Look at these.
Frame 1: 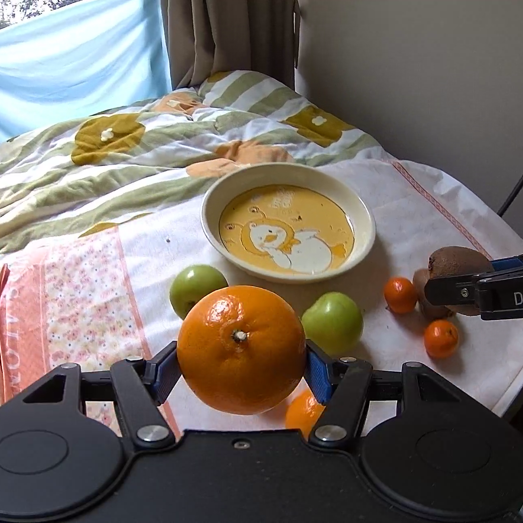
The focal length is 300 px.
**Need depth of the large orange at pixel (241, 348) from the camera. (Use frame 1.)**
4.5in

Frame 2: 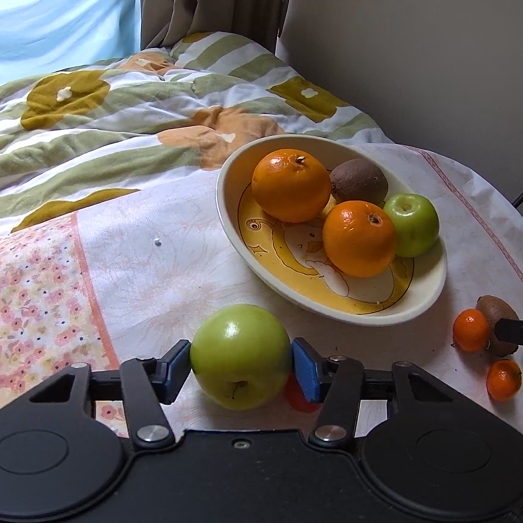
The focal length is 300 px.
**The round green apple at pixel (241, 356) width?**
1.8in

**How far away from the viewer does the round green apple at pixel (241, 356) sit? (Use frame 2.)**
4.8in

